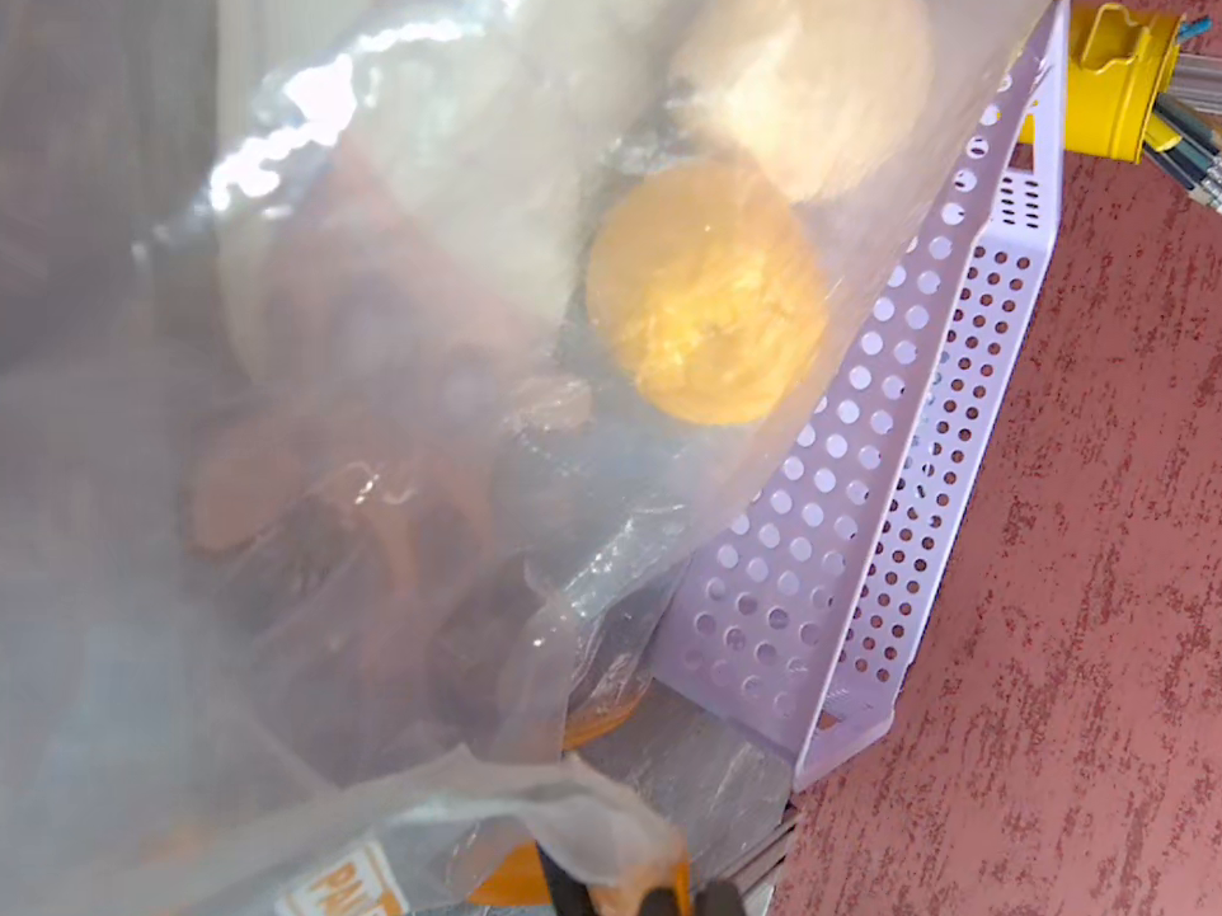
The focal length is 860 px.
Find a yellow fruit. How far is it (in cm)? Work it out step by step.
Position in the image: (701, 266)
Edge pixels: (620, 364), (800, 223)
Size in the image = sqrt((800 - 620)^2 + (364 - 223)^2) = 229 px
Real size: about 6.2 cm
Distance = focal length * real size / size in the image = 860 * 6.2 / 229 = 23.3 cm
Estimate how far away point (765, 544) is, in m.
0.37
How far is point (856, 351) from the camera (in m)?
0.37
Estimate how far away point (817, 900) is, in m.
0.81
